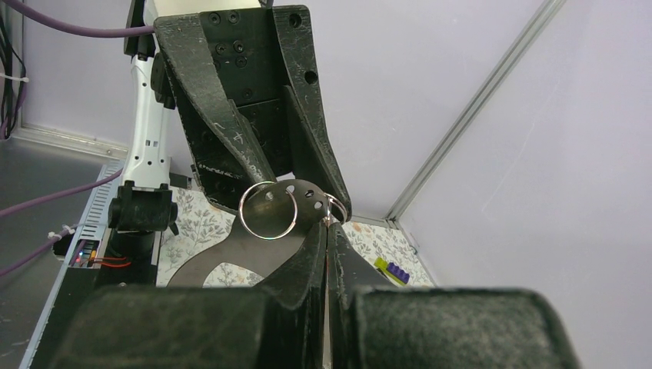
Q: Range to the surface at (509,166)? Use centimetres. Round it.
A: 83 centimetres
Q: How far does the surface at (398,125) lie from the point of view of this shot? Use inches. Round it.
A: 37 inches
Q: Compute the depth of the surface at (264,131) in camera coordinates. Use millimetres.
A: 198 millimetres
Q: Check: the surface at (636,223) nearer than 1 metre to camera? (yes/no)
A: yes
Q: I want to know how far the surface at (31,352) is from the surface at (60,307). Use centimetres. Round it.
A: 6 centimetres
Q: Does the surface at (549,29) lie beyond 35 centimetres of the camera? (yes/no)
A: yes
